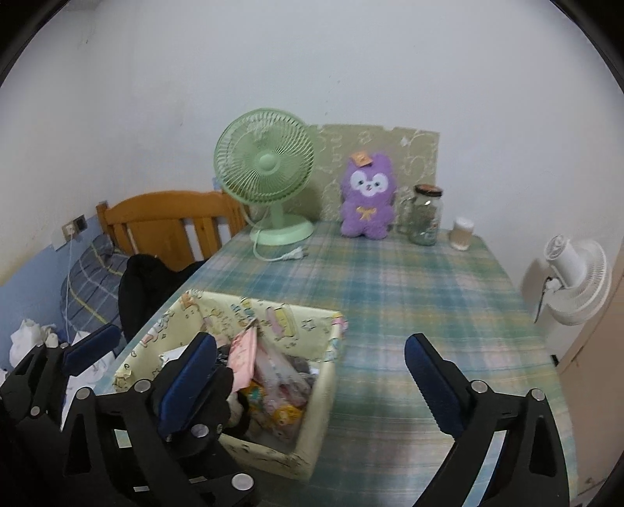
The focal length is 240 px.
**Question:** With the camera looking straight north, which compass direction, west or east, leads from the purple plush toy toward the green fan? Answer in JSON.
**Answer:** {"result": "west"}

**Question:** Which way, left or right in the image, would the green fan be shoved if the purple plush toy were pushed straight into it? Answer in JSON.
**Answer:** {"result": "left"}

